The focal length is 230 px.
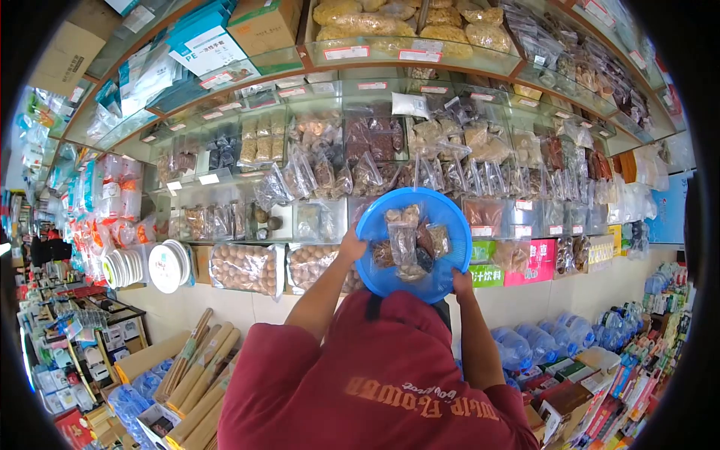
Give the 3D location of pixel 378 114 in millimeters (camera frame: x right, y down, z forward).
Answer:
(94, -401, 718)

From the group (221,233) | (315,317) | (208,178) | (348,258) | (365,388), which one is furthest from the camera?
(221,233)

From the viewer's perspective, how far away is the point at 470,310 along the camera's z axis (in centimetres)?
50.4

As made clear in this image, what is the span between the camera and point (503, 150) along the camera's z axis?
0.644 m

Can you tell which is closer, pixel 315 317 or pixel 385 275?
pixel 315 317

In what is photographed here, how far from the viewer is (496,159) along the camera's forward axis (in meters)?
0.642

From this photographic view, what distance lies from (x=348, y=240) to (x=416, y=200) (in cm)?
25.8

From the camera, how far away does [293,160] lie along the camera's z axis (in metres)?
0.680

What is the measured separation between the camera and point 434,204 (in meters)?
0.698

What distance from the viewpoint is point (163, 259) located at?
2.645 ft

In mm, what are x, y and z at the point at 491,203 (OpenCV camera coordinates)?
(534, -102, 751)

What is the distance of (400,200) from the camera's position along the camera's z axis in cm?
71.5

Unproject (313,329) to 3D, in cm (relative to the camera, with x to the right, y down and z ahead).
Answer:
(-7.3, 19.6, 42.2)

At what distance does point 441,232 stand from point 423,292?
199 mm

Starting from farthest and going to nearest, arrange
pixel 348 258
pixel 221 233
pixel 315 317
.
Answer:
pixel 221 233, pixel 348 258, pixel 315 317

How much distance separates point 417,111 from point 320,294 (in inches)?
23.87

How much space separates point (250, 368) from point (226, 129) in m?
0.902

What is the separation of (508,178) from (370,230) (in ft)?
1.667

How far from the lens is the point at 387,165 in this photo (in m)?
0.700

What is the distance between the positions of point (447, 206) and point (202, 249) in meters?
1.081

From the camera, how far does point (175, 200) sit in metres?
0.896

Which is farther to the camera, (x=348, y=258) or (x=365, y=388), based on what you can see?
(x=348, y=258)

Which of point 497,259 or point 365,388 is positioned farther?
point 497,259
